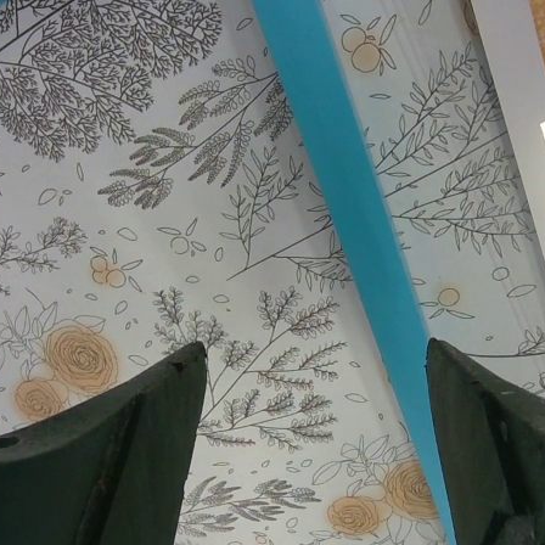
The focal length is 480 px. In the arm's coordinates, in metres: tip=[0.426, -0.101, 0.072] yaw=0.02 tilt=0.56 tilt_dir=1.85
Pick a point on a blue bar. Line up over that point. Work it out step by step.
Blue bar: pixel (293, 24)
Spot straight below the gripper: (338, 295)
Error right in the picture: about -0.014 m
Error up in the picture: about 0.102 m
Picture right, in the arm's axes = (cos(yaw), sin(yaw)) = (cos(0.02), sin(0.02)) = (1.000, 0.020)
Picture up, in the arm's axes = (-sin(yaw), cos(yaw)) = (-0.020, 1.000)
Move = error right * picture right + error up * picture up = -0.014 * (1.000, 0.020) + 0.102 * (-0.020, 1.000) = (-0.016, 0.102) m
New position = tip + move = (0.426, -0.101) + (-0.016, 0.102) = (0.410, 0.001) m
Distance to move = sqrt((-0.016)^2 + 0.102^2) = 0.103 m
Lined up before the move (within 0.02 m)? 0.103 >= 0.02, so no
